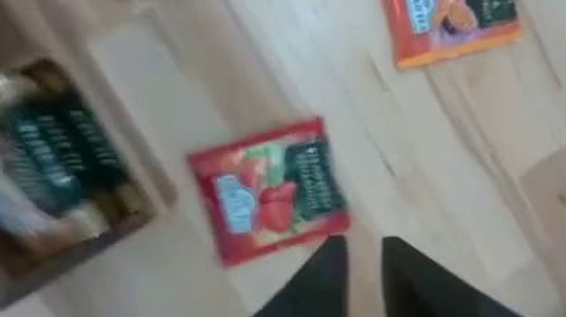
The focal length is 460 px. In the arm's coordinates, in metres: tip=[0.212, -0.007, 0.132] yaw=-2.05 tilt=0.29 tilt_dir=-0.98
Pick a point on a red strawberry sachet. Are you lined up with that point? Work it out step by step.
Red strawberry sachet: pixel (277, 206)
Spot straight below the gripper: (307, 179)
Gap right in the image ~ -0.016 m
Gap up in the image ~ -0.014 m
Image right, in the arm's axes = (cos(yaw), sin(yaw)) = (cos(-2.05), sin(-2.05)) = (-0.461, -0.887)
Image up, in the arm's axes = (-sin(yaw), cos(yaw)) = (0.887, -0.461)
Move = gap right * image right + gap up * image up = -0.016 * (-0.461, -0.887) + (-0.014) * (0.887, -0.461) = (-0.005, 0.021) m
Target = tip + move = (0.212, -0.007) + (-0.005, 0.021) = (0.207, 0.014) m
Length of the move = sqrt((-0.005)**2 + 0.021**2) = 0.022 m
Lined up (within 0.02 m)? 0.022 >= 0.02, so no
